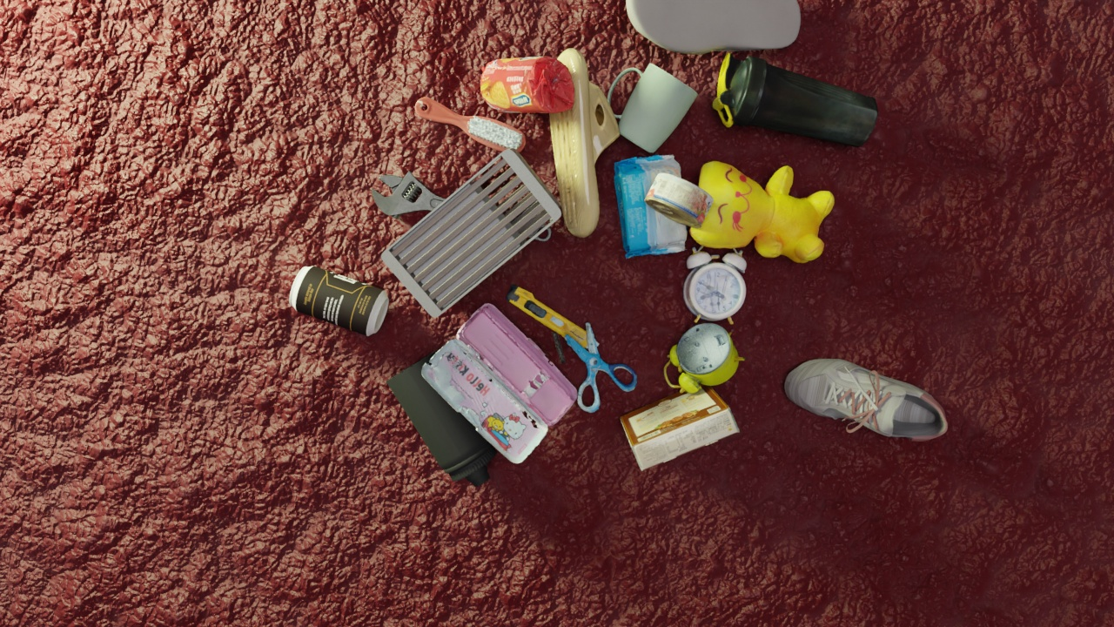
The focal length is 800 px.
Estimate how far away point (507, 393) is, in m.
1.14
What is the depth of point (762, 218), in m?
1.10
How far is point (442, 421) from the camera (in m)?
1.13
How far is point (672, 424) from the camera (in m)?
1.12
